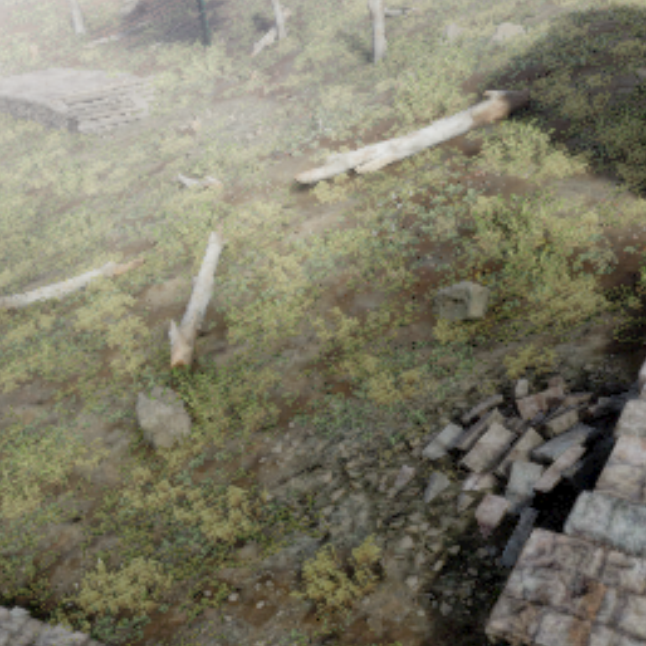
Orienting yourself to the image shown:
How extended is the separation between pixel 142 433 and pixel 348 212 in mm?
7055

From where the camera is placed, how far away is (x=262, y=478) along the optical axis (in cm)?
1136

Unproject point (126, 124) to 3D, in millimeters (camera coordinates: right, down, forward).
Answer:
(-6968, -6706, 29439)

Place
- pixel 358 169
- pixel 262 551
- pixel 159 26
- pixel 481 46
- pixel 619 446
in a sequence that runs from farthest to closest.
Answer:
pixel 159 26, pixel 481 46, pixel 358 169, pixel 262 551, pixel 619 446

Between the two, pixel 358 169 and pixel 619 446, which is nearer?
pixel 619 446

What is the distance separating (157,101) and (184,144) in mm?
6144

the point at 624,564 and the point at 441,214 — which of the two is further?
the point at 441,214

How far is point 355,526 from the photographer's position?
9.61 metres

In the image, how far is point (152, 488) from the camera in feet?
37.9

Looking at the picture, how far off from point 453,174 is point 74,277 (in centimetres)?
837

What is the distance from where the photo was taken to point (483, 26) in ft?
84.0

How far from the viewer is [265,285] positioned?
16.0m

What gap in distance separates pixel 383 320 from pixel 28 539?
6.82m

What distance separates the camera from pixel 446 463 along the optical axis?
1021 cm

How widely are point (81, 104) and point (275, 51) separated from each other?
7.34 metres

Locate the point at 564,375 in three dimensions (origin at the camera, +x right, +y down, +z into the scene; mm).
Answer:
(3339, 818, 11446)

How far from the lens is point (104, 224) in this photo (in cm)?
2099

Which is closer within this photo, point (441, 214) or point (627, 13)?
point (441, 214)

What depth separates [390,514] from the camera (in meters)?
9.59

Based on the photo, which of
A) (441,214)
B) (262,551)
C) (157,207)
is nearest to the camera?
(262,551)

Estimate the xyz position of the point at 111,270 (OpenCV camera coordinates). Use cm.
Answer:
(-453, -101, 1729)

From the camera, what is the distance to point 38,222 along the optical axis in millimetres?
23167

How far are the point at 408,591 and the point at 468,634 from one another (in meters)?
0.88
